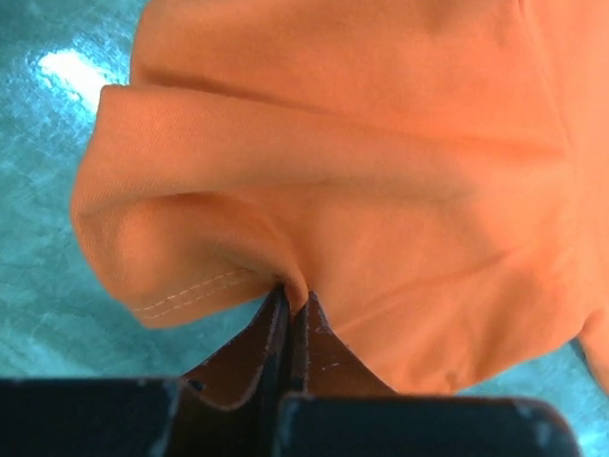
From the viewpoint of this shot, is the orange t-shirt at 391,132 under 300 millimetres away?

yes

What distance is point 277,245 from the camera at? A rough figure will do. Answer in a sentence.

The image puts point 277,245 at a depth of 144 millimetres.

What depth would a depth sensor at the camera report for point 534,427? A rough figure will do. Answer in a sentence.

Point 534,427 is at a depth of 31 millimetres.

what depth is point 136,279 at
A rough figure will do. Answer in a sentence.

Point 136,279 appears at a camera distance of 138 millimetres.

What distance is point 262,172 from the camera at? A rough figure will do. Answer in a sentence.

Point 262,172 appears at a camera distance of 131 millimetres.

